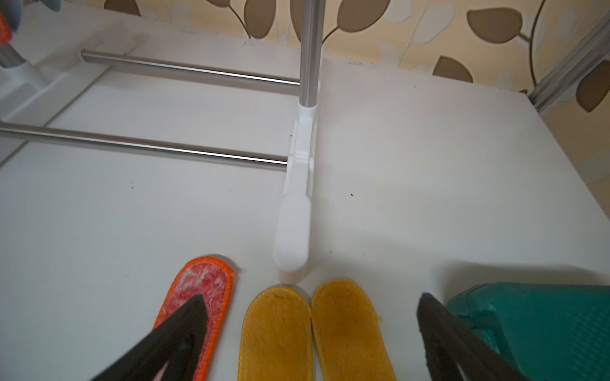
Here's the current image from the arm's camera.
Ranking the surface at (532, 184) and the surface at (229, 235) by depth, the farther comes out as the surface at (532, 184).
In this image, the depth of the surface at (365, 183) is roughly 29.0 cm.
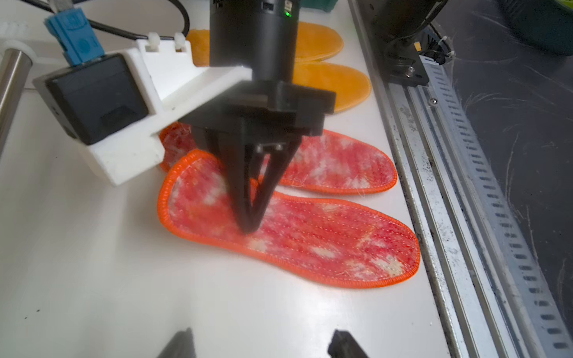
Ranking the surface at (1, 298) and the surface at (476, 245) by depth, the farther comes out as the surface at (476, 245).
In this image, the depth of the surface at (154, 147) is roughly 11.1 cm.
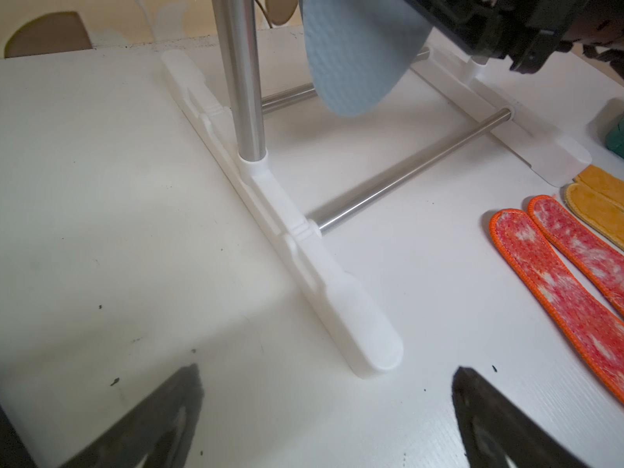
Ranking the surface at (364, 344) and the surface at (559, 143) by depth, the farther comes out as the surface at (559, 143).
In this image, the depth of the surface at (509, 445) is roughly 6.4 cm.
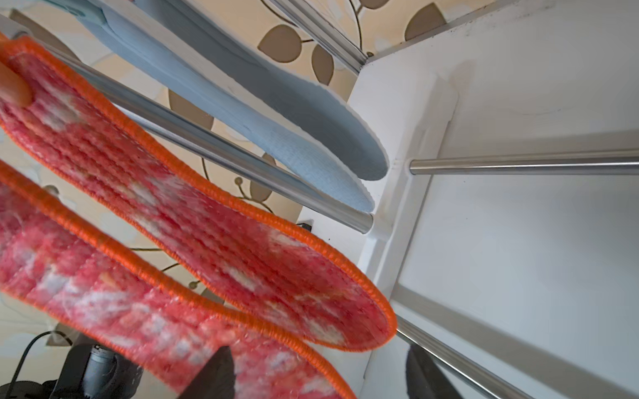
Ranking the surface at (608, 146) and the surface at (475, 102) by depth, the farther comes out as the surface at (475, 102).
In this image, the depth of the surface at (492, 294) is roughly 23.7 cm.
